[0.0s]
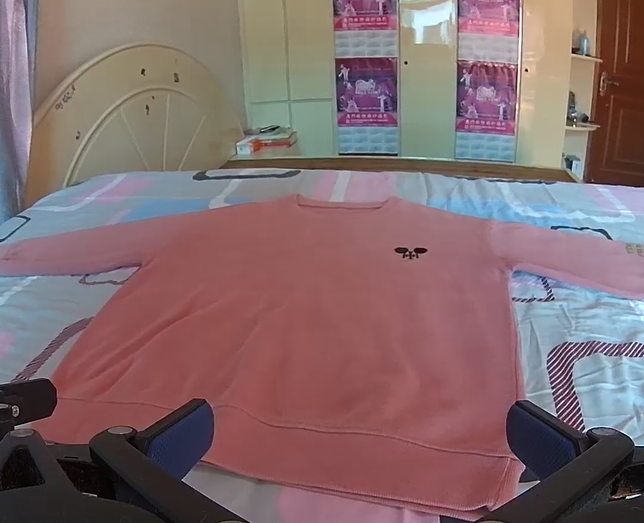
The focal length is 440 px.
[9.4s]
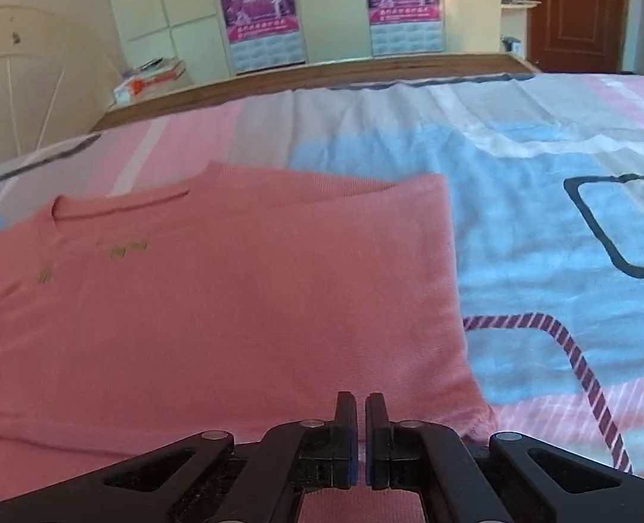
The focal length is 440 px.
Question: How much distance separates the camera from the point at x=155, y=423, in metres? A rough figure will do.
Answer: 0.2

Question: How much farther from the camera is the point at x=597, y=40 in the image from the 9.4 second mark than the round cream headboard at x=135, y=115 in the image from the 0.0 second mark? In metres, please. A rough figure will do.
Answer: 0.8

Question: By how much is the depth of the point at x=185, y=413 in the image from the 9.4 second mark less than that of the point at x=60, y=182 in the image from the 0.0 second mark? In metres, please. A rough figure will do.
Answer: 1.0

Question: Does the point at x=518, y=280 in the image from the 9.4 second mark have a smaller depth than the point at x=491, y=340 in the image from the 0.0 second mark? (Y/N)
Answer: Y

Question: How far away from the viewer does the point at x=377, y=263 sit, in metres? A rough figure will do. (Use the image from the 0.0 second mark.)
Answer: 0.6

